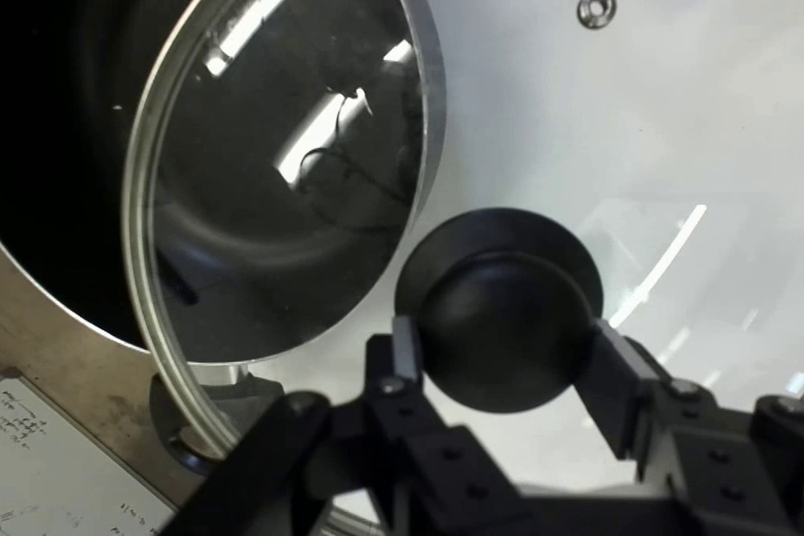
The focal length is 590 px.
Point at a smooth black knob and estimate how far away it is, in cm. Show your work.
Pixel: (500, 281)
Opposite edges: (458, 217), (552, 398)
Span in the image = sqrt((552 - 458)**2 + (398 - 217)**2) = 204 px
True span ~ 5.8 cm
Distance = focal length * true span / span in the image = 590 * 5.8 / 204 = 16.8 cm
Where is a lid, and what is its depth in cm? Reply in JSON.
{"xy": [674, 122], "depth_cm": 31.4}
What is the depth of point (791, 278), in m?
0.33
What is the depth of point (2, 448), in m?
1.39
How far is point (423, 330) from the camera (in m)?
0.16
